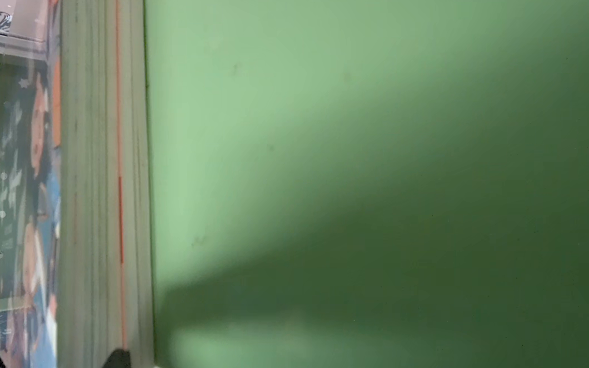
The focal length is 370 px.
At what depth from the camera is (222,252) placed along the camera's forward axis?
8.2cm

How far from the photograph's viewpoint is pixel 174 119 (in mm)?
95

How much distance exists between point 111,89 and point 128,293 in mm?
53

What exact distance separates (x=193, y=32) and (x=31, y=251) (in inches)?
3.31

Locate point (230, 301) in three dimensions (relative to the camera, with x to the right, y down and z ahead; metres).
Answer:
(-0.014, 0.023, 0.081)

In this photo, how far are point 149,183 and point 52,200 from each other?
0.088 feet

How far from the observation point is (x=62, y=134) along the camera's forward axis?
85mm

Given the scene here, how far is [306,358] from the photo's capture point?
6.9 centimetres

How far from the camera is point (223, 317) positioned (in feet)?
0.271

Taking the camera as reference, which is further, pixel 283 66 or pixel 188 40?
pixel 188 40

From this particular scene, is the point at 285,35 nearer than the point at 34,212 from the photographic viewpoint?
Yes

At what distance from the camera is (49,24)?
99mm

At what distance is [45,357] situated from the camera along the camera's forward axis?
88mm

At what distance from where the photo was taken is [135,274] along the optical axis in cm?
9.6

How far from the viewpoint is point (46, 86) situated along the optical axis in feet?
0.320

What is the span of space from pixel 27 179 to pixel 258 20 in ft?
0.341

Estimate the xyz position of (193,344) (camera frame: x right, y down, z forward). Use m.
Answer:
(-0.024, 0.036, 0.089)

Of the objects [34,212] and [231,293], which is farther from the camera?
[34,212]

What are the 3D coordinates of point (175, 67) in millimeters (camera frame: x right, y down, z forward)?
(-32, -29, 95)
